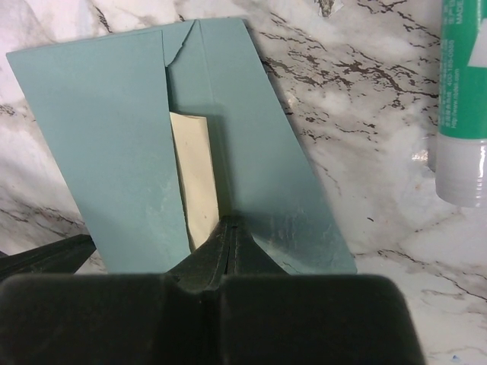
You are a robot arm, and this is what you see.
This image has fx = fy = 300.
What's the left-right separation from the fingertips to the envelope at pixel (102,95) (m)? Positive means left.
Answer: +0.061
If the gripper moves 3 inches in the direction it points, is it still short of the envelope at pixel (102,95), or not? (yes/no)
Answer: No.
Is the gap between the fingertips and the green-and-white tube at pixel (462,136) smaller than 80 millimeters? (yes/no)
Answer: No.
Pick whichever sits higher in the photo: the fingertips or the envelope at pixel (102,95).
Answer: The envelope at pixel (102,95).
